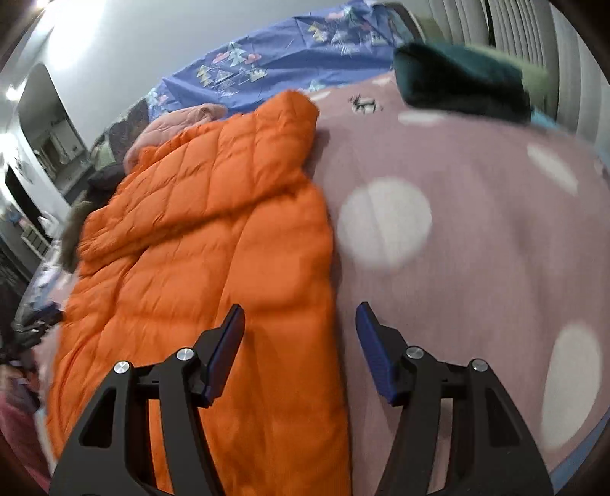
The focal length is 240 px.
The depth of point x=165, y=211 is 21.1 centimeters.
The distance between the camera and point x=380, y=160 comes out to 19.0 centimeters.
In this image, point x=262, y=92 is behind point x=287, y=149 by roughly 69.0 centimeters.
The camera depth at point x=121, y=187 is 34.5 centimeters.
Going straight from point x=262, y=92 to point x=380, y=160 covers 97.3 centimeters.
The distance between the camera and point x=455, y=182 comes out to 14.0 centimeters.
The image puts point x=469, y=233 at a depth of 11.4 centimeters.
